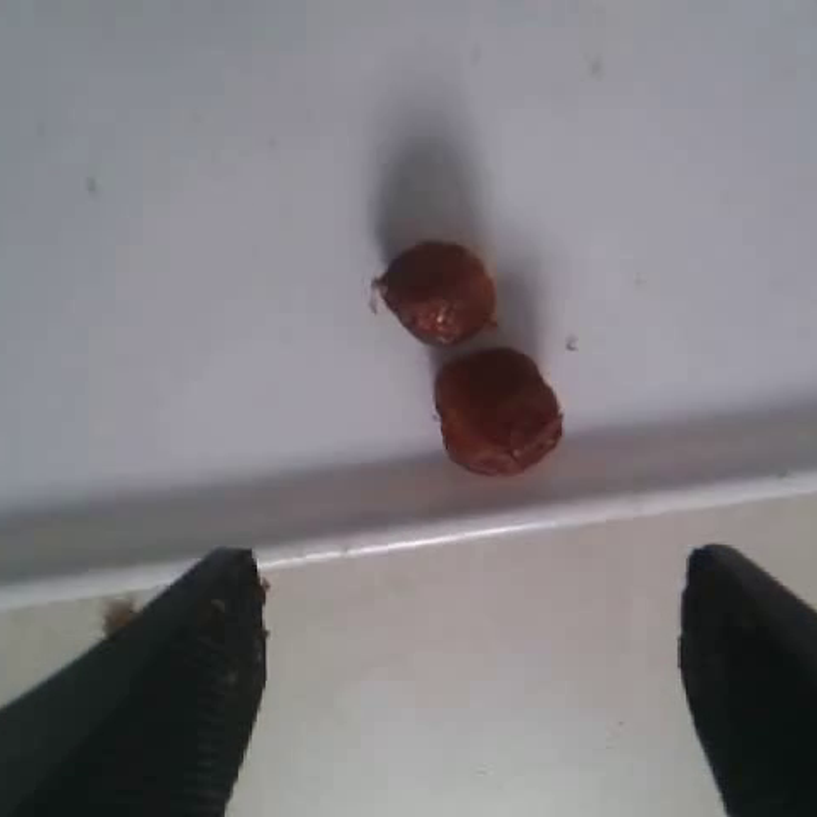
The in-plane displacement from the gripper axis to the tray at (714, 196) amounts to 53 millimeters right and 46 millimeters up.
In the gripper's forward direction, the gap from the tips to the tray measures 85 millimeters.
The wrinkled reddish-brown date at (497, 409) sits 58 millimeters from the gripper's fingertips.
